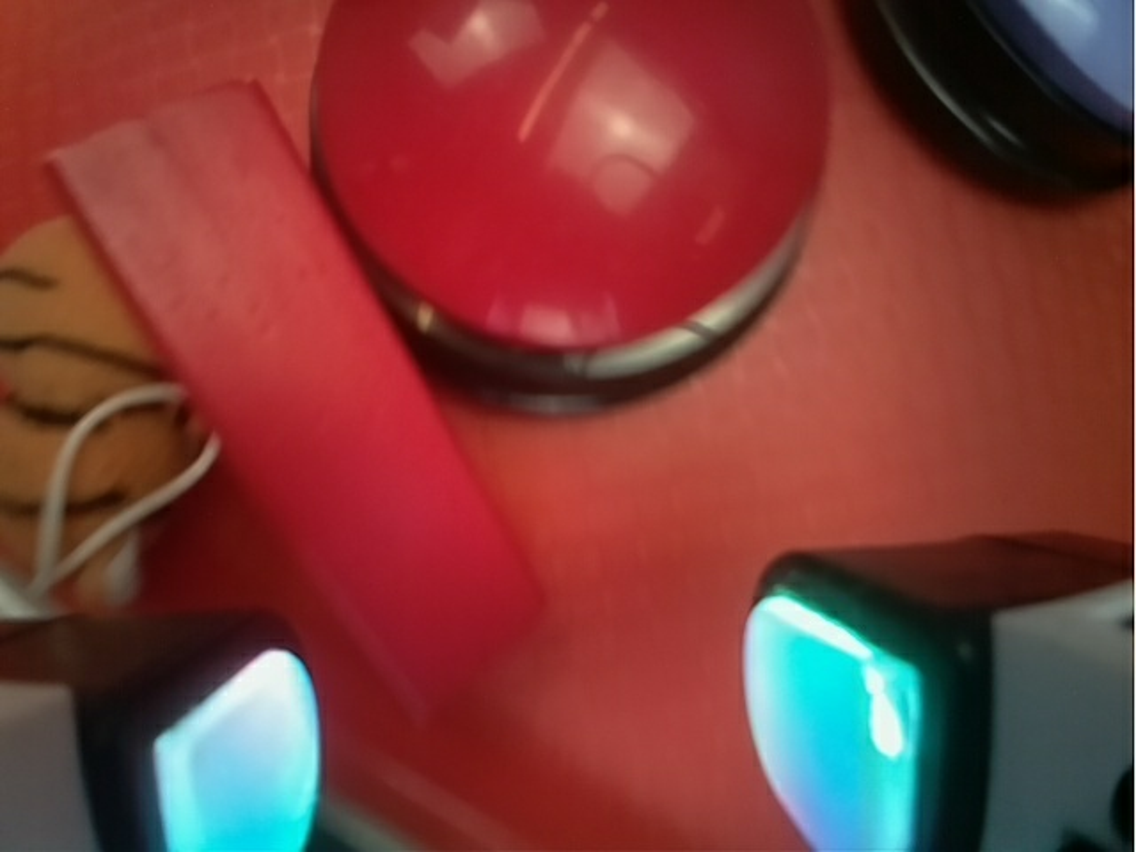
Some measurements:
Quick check: width of the red block at (199, 203)?
=> About 2.7 cm.
Report the longest visible dimension of the red block at (199, 203).
=> About 9.1 cm.
What distance is there between the tiger plush at (73, 347) and the red block at (199, 203)?
=> About 2.8 cm.
